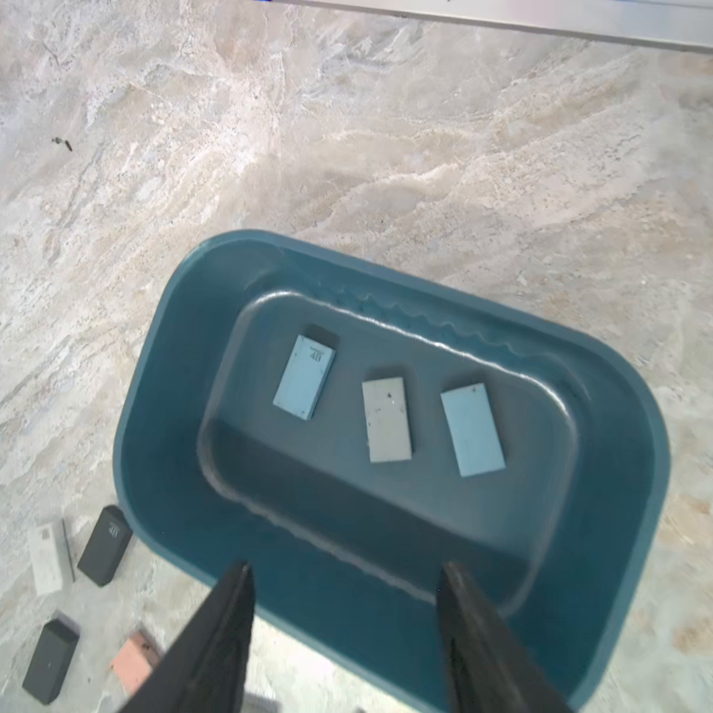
- I need to center on the white eraser at x=47, y=536. Shift left or right? Tell me briefly.
- From the hand's current position, the white eraser at x=47, y=536 is to the left.
- I need to center on the black eraser at x=110, y=536. Shift left or right? Tell me briefly.
- From the hand's current position, the black eraser at x=110, y=536 is to the left.
- I need to center on the plain pale eraser at x=384, y=394. Shift left or right? Tell me briefly.
- From the hand's current position, the plain pale eraser at x=384, y=394 is to the right.
